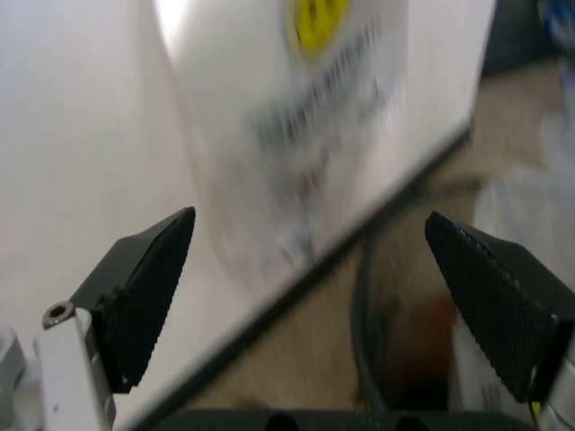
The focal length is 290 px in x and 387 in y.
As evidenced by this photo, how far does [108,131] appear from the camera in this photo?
0.849 ft

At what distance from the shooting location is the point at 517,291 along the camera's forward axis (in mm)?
79

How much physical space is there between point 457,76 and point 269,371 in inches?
23.52

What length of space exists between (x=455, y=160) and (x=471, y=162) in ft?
0.11

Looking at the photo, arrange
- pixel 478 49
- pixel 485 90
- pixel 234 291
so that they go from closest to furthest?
pixel 234 291, pixel 478 49, pixel 485 90

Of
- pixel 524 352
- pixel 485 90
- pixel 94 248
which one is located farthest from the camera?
pixel 485 90

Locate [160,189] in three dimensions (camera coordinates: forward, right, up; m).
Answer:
(0.308, -0.131, 0.023)

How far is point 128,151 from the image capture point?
0.903 feet

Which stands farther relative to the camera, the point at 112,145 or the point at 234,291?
the point at 234,291

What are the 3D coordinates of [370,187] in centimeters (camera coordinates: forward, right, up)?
(56.8, 16.7, 4.6)

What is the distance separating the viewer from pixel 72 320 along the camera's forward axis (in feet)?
0.22

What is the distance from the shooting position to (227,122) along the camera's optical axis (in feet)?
0.85

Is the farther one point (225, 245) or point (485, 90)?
point (485, 90)

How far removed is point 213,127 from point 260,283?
254 mm

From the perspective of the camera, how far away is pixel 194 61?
0.23 meters

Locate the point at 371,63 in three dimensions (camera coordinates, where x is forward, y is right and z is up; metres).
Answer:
(0.417, 0.125, 0.167)

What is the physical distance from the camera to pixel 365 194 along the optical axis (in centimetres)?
56.5

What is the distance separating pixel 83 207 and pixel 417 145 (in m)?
0.60

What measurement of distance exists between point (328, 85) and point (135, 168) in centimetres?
22.6

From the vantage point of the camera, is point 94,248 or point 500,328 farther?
point 94,248

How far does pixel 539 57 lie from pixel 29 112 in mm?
1222

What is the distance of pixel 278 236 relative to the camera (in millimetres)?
336

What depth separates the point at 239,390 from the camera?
0.46 m
